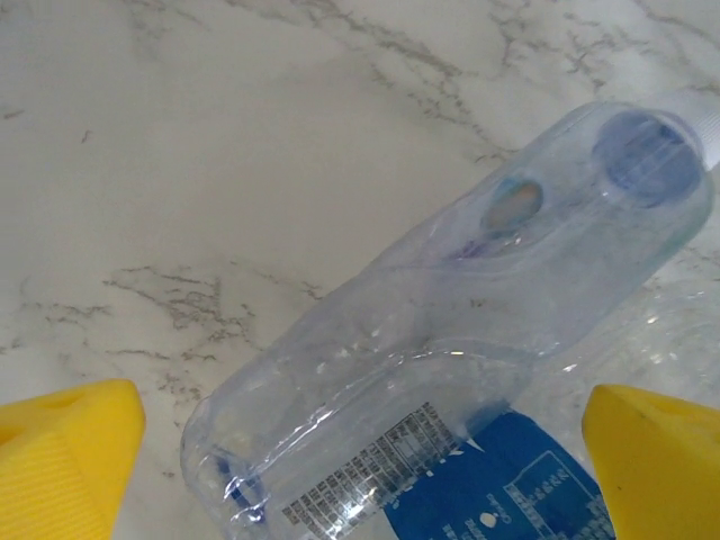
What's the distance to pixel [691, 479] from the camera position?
2.6 inches

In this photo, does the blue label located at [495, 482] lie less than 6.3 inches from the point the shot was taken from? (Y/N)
Y

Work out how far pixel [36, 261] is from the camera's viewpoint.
5.7 inches

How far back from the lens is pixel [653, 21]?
7.3 inches

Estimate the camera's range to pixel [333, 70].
6.5 inches

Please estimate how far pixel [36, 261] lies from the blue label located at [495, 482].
6.1 inches

